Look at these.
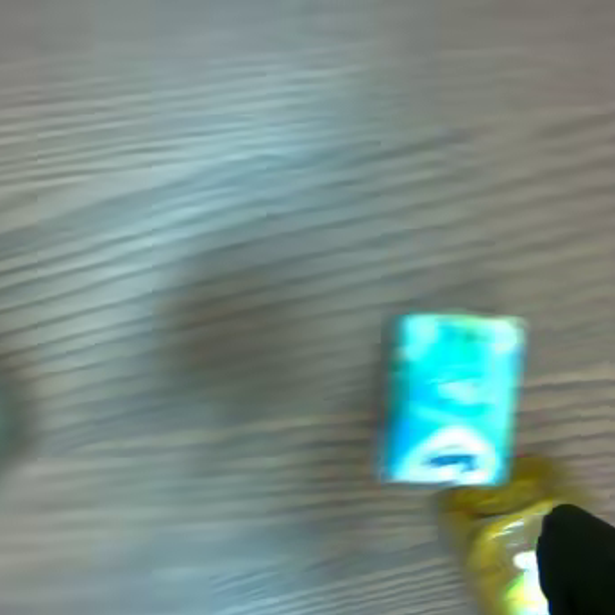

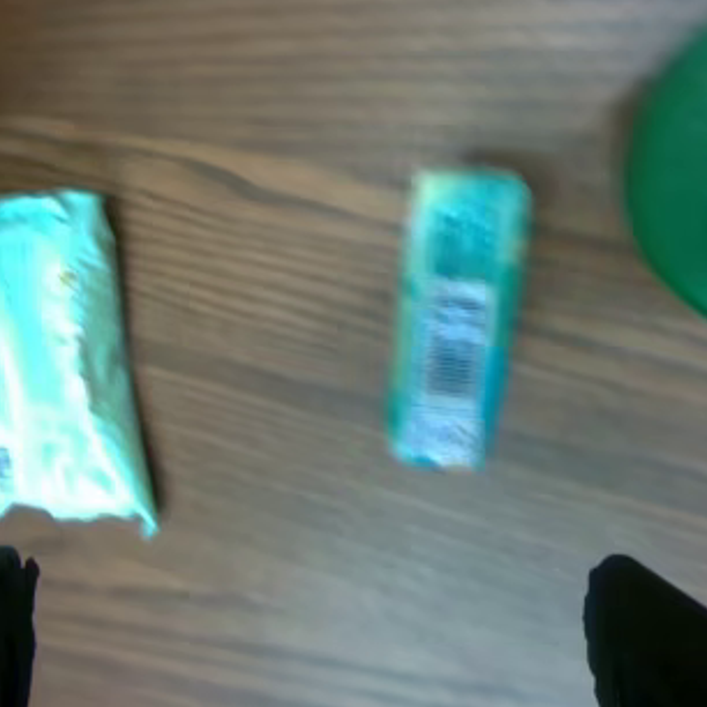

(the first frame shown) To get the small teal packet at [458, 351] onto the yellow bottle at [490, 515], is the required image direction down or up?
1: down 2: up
1
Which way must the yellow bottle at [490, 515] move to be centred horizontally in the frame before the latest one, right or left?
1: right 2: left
2
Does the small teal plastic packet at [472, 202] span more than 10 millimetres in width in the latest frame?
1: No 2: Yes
2
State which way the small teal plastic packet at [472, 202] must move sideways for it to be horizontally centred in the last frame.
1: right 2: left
2
